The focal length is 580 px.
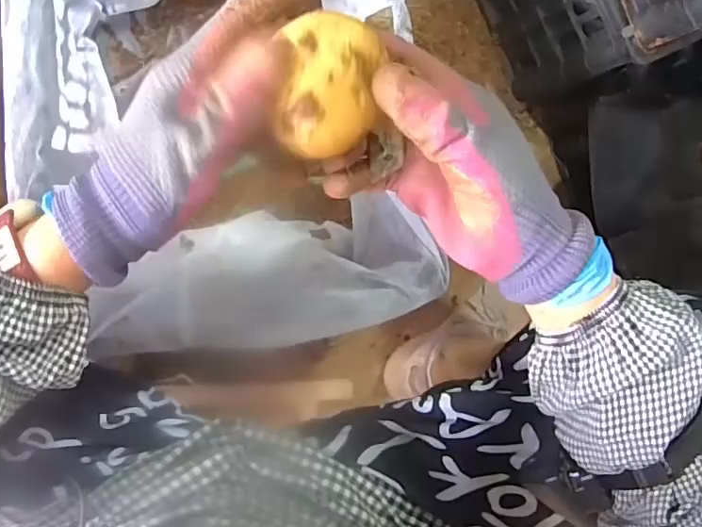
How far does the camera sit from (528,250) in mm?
269

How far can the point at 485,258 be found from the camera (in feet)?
0.945

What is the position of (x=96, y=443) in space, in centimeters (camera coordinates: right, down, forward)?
(-18.9, 14.4, 40.3)

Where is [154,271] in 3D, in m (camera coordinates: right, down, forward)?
(-0.182, 0.010, 0.522)

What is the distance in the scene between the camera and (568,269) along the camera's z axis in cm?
27.4

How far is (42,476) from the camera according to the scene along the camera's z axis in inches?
14.21

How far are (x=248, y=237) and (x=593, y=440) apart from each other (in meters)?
0.404

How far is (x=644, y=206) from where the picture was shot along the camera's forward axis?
22.26 inches

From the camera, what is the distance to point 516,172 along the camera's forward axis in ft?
0.870

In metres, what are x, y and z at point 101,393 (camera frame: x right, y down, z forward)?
(-0.195, 0.110, 0.428)

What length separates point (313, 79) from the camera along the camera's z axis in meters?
0.229

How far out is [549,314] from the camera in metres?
0.292

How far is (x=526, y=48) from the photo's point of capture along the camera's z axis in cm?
71.7
